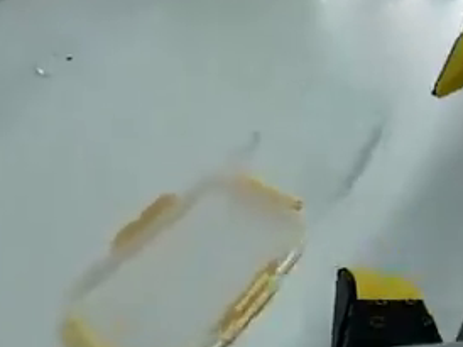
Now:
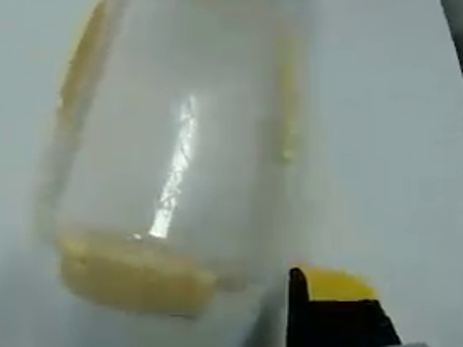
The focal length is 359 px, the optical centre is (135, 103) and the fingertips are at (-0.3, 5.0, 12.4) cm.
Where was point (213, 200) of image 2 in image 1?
[167, 342]
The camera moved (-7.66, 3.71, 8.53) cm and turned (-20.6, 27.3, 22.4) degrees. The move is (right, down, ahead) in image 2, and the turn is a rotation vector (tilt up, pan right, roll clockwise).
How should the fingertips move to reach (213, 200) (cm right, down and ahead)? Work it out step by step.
In image 1: (167, 342)
Lens distortion: too large to triangulate
Depth by eye ≈ 15.7 cm
Right of the camera ≈ 3.6 cm
Down from the camera ≈ 4.4 cm
Offset = (right, down, depth) - fingertips = (3.6, 4.4, 15.7) - (-0.3, 5.0, 12.4) = (3.9, -0.6, 3.3) cm
Between the fingers? no
